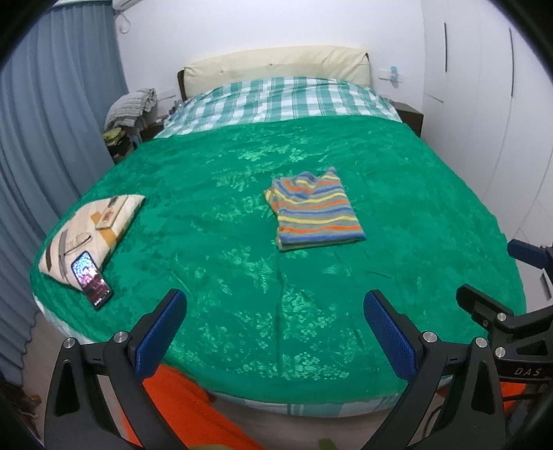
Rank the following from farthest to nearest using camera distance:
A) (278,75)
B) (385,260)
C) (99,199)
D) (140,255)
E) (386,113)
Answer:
1. (278,75)
2. (386,113)
3. (99,199)
4. (140,255)
5. (385,260)

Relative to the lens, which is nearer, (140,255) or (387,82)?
(140,255)

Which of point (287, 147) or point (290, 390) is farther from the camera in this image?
point (287, 147)

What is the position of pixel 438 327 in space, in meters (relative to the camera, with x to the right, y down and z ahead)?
(0.286, 0.169, 0.253)

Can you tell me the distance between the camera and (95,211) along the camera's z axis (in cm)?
55.1

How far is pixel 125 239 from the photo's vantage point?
20.42 inches

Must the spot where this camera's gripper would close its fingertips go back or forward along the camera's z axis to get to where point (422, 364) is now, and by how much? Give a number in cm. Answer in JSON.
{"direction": "back", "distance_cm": 8.0}

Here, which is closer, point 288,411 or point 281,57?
point 288,411

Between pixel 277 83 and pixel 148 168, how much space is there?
111.4cm

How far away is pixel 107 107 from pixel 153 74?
0.607 metres

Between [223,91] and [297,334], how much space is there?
1717 millimetres

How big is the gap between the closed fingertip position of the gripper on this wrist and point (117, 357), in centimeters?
9.8

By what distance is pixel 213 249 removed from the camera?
18.17 inches

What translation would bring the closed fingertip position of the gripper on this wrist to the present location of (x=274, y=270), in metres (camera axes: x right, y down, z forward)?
(0.005, 0.045, 0.277)

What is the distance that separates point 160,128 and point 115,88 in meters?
0.913

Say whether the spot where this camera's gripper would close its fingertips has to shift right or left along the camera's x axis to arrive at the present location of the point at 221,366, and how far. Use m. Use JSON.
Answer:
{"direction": "left", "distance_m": 0.080}

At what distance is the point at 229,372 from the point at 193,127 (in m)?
1.405

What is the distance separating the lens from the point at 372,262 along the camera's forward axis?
37.8 centimetres

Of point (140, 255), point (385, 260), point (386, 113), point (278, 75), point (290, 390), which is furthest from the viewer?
point (278, 75)

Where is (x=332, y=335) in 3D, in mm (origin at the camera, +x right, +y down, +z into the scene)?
(96, 167, 298)

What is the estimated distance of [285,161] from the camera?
693mm

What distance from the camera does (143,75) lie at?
1.561 m

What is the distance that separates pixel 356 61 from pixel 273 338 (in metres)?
1.932

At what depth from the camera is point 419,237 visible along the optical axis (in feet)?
1.292

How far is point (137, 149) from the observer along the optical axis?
1130 mm

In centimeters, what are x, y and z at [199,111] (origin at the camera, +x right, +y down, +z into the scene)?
(-54.9, -89.2, 137.1)

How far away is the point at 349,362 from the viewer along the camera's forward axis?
10.29 inches
